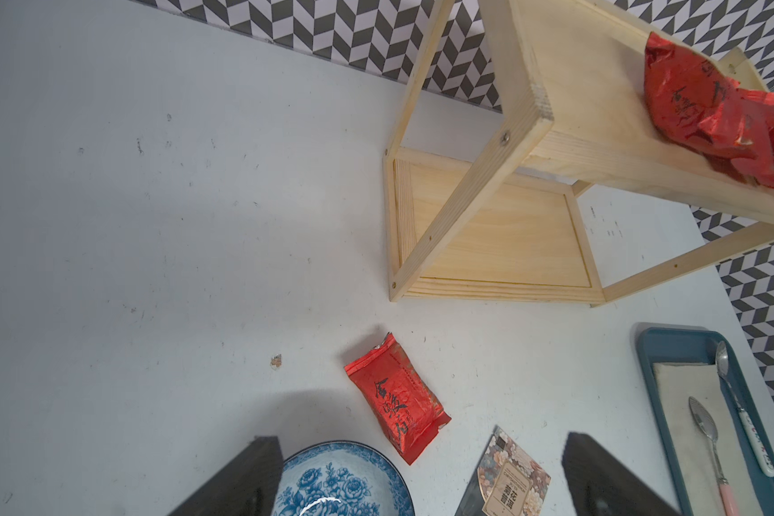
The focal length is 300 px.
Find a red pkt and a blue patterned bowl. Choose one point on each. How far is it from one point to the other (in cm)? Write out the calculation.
Red pkt: at (407, 408), depth ≈ 27.1 cm
Blue patterned bowl: at (342, 483), depth ≈ 24.7 cm
Difference in the image plane ≈ 7.2 cm
Depth difference = 27.1 − 24.7 = 2.4 cm
Distance = √(difference in the image plane² + depth difference²) = √(7.2² + 2.4²) = 7.6 cm
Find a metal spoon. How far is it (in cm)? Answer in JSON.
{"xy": [724, 356], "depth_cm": 47.6}
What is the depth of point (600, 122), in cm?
18.7
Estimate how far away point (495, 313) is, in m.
0.370
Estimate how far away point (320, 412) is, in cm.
26.9
